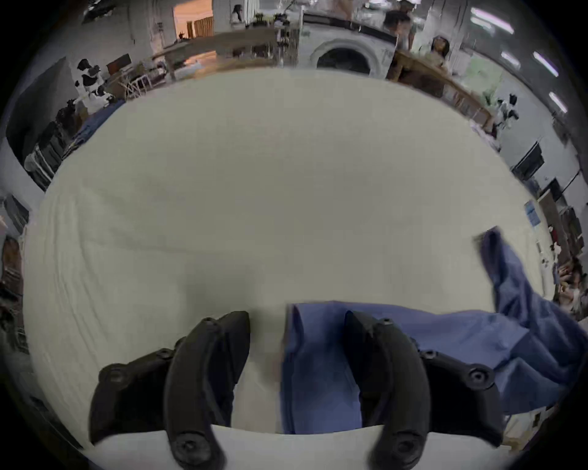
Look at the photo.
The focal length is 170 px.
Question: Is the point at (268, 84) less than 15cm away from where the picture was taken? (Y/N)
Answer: N.

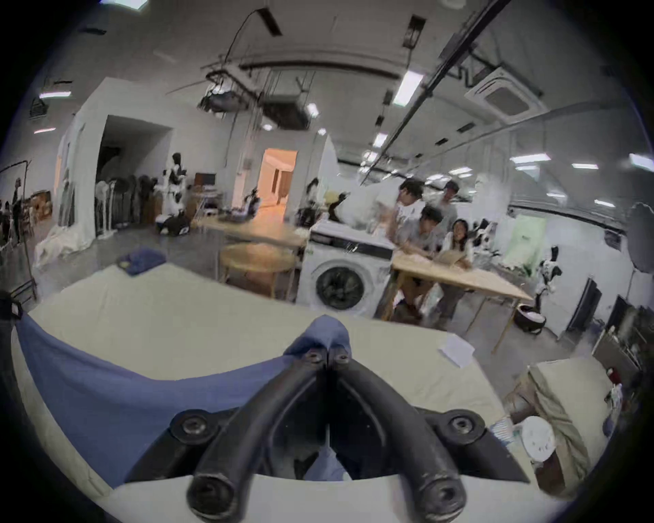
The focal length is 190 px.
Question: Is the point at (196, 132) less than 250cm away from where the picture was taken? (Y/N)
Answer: N.

